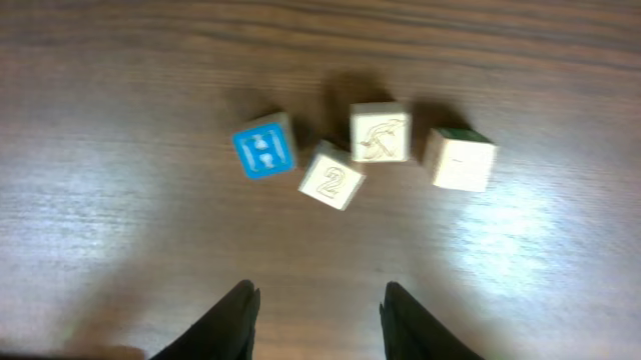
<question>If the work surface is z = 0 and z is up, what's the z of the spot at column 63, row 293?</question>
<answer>0 cm</answer>
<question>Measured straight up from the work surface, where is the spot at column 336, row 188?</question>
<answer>2 cm</answer>
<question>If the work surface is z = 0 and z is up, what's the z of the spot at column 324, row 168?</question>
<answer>2 cm</answer>
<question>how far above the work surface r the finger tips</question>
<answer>14 cm</answer>
